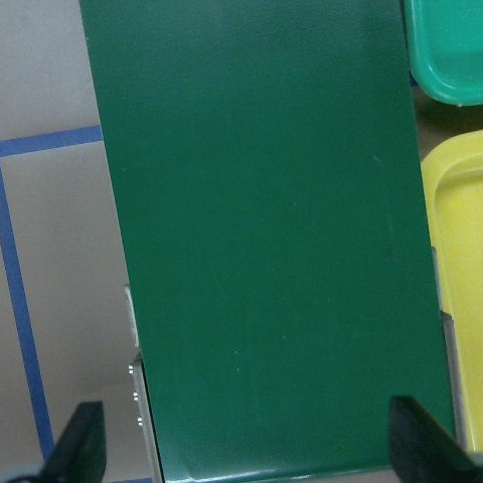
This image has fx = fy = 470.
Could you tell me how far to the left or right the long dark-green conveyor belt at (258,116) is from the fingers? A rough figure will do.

Right: 11 millimeters

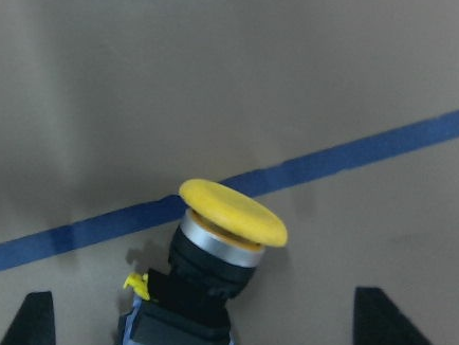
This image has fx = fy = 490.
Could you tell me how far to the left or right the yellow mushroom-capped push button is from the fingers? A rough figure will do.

Right: 6 millimeters

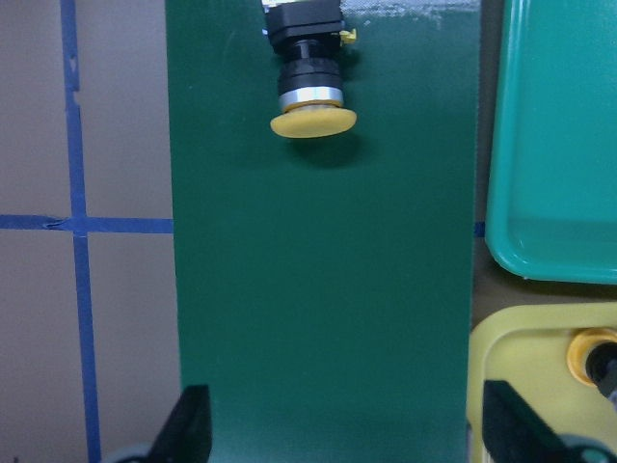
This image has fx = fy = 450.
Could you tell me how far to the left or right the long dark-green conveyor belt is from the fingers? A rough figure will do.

Left: 5 millimeters

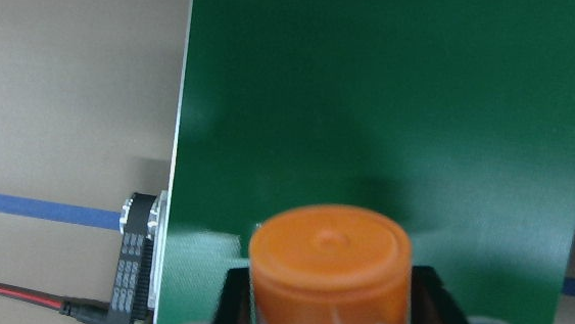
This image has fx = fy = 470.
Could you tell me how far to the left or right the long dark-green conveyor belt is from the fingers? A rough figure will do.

Right: 26 millimeters

